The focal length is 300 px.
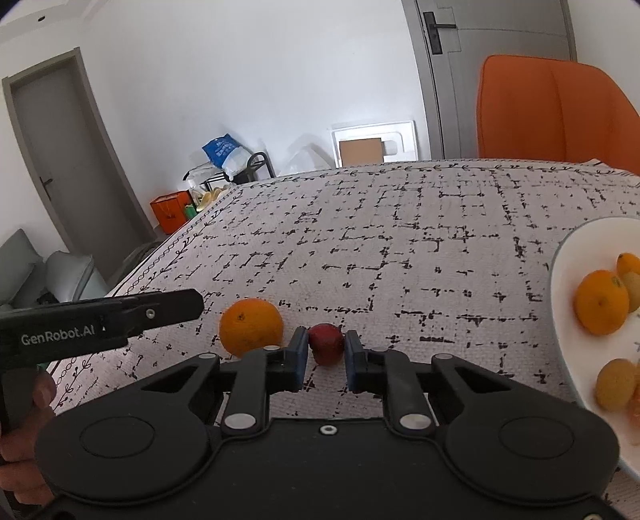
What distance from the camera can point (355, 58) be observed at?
1.279 m

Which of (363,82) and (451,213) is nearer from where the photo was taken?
(451,213)

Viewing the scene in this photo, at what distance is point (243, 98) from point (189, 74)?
484 millimetres

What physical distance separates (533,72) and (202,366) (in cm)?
75.0

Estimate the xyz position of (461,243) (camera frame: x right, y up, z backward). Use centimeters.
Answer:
(10.7, 1.7, -22.6)

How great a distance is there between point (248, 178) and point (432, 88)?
1.204 meters

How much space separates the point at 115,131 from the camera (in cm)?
198.4

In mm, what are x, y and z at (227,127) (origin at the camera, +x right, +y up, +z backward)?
(-676, 914, -1775)

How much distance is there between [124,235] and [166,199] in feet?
1.886

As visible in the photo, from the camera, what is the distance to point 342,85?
1401 millimetres

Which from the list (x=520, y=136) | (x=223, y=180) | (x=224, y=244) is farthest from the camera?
(x=223, y=180)

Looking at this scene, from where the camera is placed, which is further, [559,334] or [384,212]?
[384,212]

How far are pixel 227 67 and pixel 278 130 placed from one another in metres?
0.553

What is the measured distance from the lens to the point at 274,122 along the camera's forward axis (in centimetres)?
166.6

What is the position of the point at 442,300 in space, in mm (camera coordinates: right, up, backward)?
(75, -24, -189)

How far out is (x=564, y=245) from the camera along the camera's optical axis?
5.66 inches

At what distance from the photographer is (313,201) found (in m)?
0.367

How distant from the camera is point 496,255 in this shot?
205mm

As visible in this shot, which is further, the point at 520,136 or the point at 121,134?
the point at 121,134

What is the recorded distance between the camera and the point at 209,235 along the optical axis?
37.2 centimetres

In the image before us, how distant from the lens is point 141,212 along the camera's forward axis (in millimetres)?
2267

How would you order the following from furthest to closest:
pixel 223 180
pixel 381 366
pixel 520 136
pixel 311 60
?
1. pixel 223 180
2. pixel 311 60
3. pixel 520 136
4. pixel 381 366

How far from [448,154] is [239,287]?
1.522m
